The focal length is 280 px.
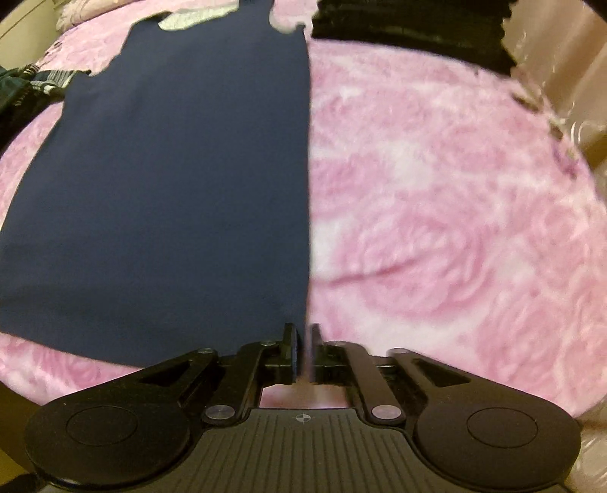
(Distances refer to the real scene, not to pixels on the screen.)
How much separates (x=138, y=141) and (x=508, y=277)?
0.428 meters

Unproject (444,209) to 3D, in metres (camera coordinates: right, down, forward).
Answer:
(0.142, -0.053, 0.248)

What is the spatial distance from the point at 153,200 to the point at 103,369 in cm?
14.8

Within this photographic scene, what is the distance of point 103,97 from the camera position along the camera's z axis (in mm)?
319

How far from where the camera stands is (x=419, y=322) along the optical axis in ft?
0.699

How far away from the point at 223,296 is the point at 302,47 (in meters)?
0.373

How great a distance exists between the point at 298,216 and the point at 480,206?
192mm

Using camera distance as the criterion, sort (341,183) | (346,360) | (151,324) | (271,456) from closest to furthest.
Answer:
(271,456), (346,360), (151,324), (341,183)

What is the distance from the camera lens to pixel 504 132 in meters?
0.285

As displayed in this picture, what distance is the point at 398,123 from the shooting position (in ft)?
0.925

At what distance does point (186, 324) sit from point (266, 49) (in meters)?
0.392

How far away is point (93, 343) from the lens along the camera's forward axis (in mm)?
181

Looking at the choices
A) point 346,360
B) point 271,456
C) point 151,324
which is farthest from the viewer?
point 151,324

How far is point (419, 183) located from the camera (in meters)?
0.256

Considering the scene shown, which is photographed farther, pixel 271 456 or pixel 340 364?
pixel 340 364

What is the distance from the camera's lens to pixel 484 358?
0.653 ft

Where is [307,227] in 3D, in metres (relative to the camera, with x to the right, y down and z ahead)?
(0.007, -0.031, 0.236)

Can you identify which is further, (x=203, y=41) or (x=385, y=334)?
(x=203, y=41)

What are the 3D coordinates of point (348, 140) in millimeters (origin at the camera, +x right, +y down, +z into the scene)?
(51, -128, 272)

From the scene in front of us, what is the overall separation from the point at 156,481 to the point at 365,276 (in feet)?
0.680

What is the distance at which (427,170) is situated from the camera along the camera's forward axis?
0.860 feet

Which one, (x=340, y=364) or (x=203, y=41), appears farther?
(x=203, y=41)

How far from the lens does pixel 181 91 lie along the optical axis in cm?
30.2
